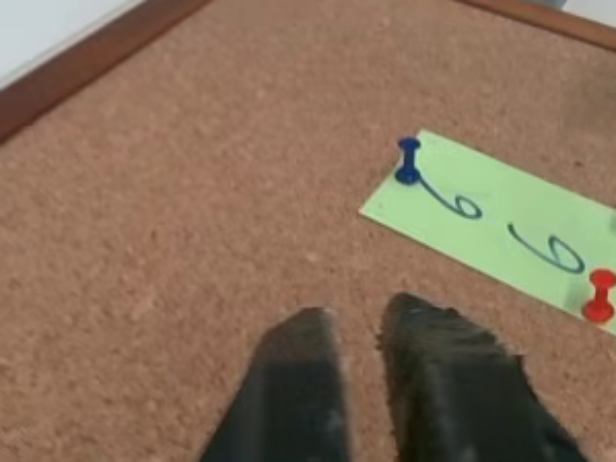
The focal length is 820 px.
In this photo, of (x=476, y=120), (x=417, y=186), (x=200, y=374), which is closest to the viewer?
(x=200, y=374)

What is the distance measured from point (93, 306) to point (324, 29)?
0.162 meters

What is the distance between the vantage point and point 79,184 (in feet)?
0.731

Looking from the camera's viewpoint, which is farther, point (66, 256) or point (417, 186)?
point (417, 186)

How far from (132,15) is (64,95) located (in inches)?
2.24

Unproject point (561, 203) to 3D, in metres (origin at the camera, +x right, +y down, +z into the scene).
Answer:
(0.075, -0.008, 0.244)

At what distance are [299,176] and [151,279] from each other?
6.0 centimetres

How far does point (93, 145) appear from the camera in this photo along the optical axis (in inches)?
9.36

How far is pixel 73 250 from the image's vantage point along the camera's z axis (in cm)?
20.3

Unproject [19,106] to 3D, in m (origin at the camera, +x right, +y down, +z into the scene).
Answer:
(-0.087, -0.037, 0.245)

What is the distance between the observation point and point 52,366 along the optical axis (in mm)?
175

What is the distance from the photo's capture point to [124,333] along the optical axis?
185 millimetres

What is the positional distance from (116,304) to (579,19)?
24.1 cm

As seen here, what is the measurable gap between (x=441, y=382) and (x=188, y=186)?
0.528 ft

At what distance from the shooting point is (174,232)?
0.698ft

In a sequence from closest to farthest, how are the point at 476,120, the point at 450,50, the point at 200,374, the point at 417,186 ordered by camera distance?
the point at 200,374 < the point at 417,186 < the point at 476,120 < the point at 450,50

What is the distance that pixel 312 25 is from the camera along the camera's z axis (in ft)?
1.021

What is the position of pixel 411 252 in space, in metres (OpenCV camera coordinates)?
(0.028, 0.006, 0.219)

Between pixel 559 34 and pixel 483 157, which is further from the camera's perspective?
pixel 559 34

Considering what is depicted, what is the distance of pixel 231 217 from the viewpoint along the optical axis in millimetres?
220

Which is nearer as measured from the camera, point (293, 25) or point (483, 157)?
point (483, 157)

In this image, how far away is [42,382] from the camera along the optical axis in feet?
0.562

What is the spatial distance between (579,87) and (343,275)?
5.68 inches
